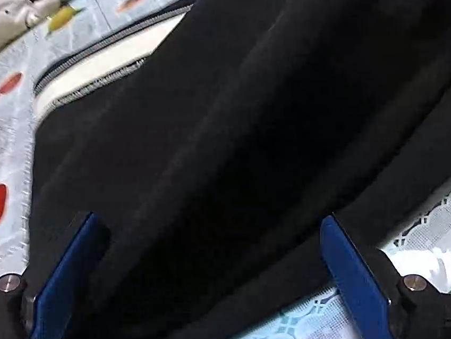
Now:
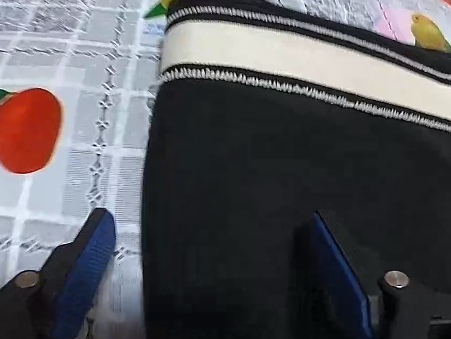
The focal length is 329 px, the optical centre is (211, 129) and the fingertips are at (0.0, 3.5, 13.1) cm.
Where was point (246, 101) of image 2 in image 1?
[76, 114]
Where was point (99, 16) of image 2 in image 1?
[19, 130]
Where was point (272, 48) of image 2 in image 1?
[88, 67]
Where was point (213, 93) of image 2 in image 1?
[57, 122]
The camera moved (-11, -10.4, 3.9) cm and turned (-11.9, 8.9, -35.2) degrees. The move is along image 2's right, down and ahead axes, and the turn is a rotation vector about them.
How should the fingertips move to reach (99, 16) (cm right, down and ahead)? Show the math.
Match in image 1: (19, 130)
Lens distortion: too large to triangulate
Estimated depth ≈ 20.9 cm
Right of the camera ≈ -7.8 cm
Down from the camera ≈ -7.8 cm
From the fingertips = (right, down, depth) - fingertips = (-7.8, -7.8, 20.9) - (0.0, 3.5, 13.1) = (-7.8, -11.3, 7.8) cm
Is that point where the fingertips would close? no
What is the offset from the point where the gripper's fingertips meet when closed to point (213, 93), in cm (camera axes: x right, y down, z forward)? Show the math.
Match in image 1: (57, 122)
Lens distortion: too large to triangulate
Estimated depth ≈ 14.8 cm
Right of the camera = (x - centre x) × depth / focal length = (213 - 211) × 14.8 / 329 = 0.1 cm
Down from the camera = (y - centre y) × depth / focal length = (93 - 129) × 14.8 / 329 = -1.6 cm
From the fingertips = (right, down, depth) - fingertips = (0.1, -1.6, 14.8) - (0.0, 3.5, 13.1) = (0.1, -5.1, 1.7) cm
Is that point where the fingertips would close? no
